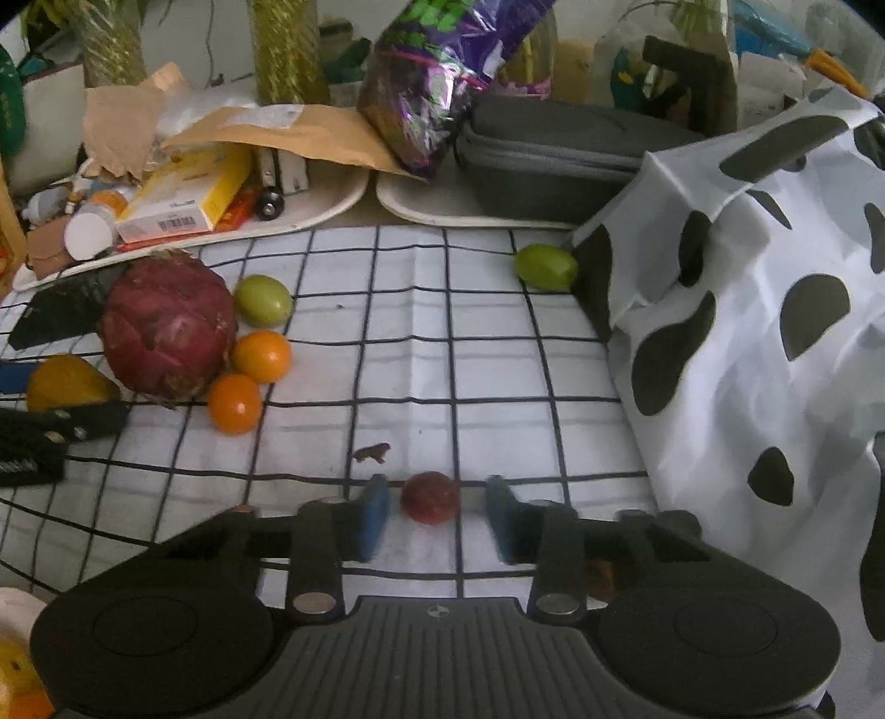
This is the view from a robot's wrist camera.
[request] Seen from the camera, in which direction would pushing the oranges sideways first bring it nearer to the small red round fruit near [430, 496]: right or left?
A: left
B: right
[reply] B
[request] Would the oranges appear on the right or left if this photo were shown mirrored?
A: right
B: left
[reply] A
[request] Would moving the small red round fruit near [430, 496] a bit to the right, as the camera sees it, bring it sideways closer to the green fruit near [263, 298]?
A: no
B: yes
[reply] A
